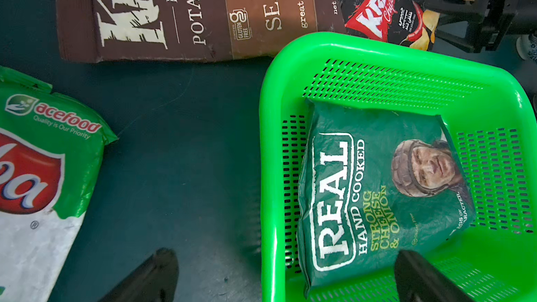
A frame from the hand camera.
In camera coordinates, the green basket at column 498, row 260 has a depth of 30.2 cm.
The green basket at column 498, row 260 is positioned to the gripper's right.
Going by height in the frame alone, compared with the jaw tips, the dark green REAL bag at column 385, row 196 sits higher.
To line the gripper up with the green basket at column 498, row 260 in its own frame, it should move 27.6 cm right and 18.7 cm down.
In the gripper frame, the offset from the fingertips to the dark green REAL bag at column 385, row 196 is 12.1 cm right, 10.5 cm down and 15.7 cm forward.
